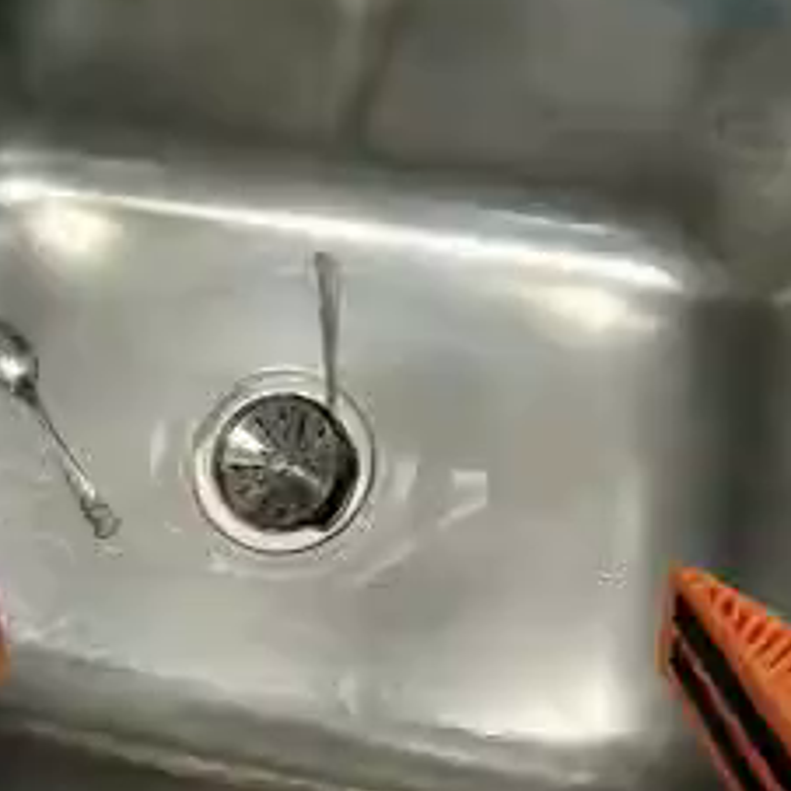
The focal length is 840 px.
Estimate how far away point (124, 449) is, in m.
0.527
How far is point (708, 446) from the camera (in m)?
0.477
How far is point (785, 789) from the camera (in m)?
0.131
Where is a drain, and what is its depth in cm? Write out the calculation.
Pixel: (285, 467)
Endpoints: (204, 425), (358, 501)
Size in the image = √((358 − 204)² + (501 − 425)²) = 172 px
Actual size ≈ 10.8 cm
Depth = focal length × actual size ÷ size in the image = 840 × 10.8 ÷ 172 = 52.7 cm
